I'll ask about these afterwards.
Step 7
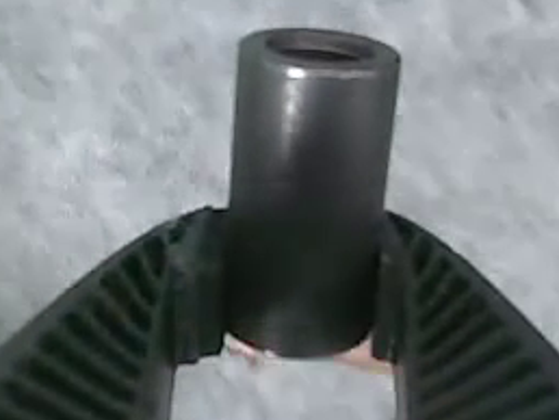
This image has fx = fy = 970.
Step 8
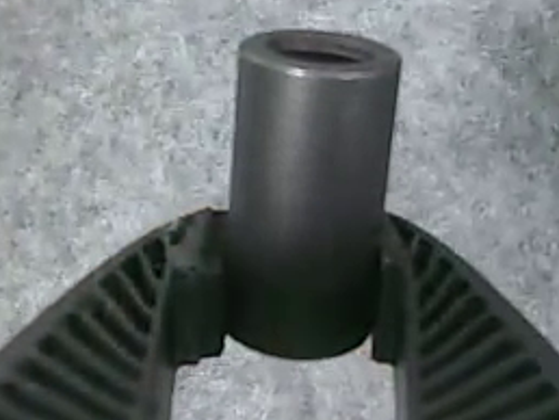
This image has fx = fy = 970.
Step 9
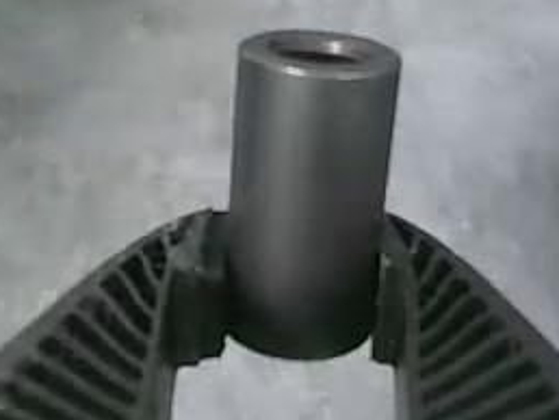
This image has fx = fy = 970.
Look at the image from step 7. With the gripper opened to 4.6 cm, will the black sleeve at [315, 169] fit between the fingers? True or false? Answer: True
